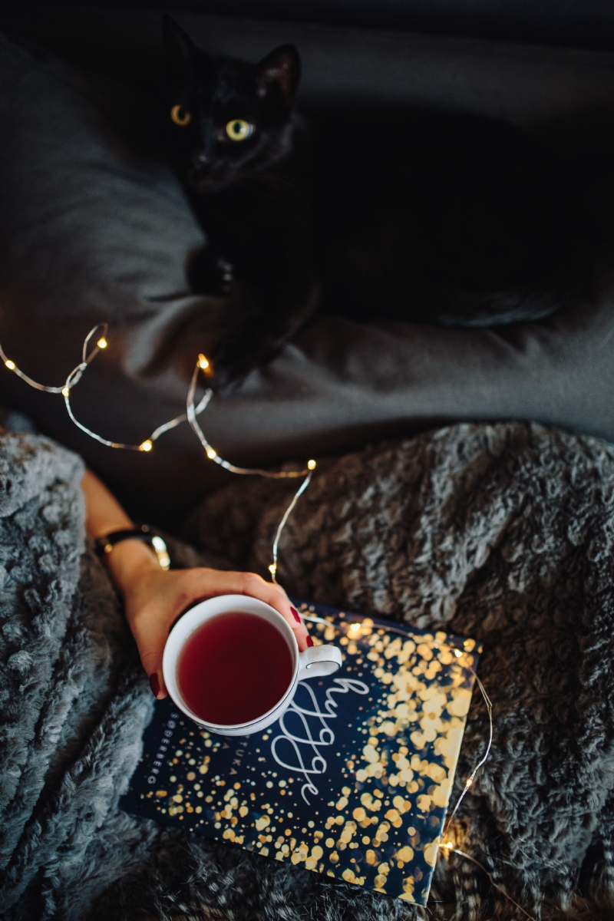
Input: what is distance of the white ceramic mug to the camera
Output: 37.4cm
Input: Which is more close to camera, the spot at pixel (x=466, y=353) or the navy blue book cover?
Output: the navy blue book cover
Input: depth from camera for the spot at pixel (x=477, y=361)
Output: 49.3cm
